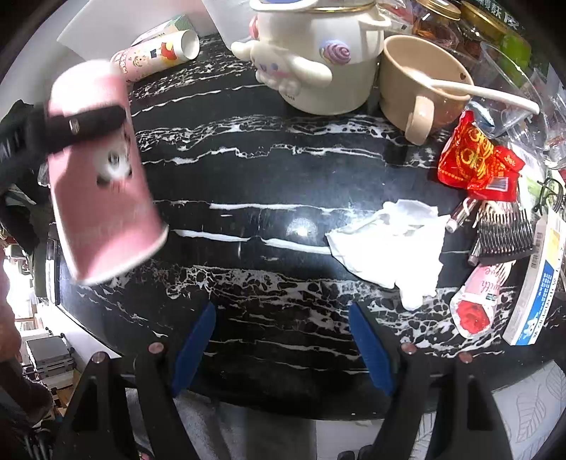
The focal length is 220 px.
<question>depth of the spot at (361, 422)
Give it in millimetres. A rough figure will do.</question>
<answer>159</answer>
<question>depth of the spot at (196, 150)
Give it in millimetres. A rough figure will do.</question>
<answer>218</answer>
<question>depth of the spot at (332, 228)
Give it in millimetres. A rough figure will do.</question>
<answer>183</answer>
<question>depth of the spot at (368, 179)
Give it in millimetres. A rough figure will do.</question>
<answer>180</answer>
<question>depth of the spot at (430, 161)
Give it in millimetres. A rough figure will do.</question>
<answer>169</answer>
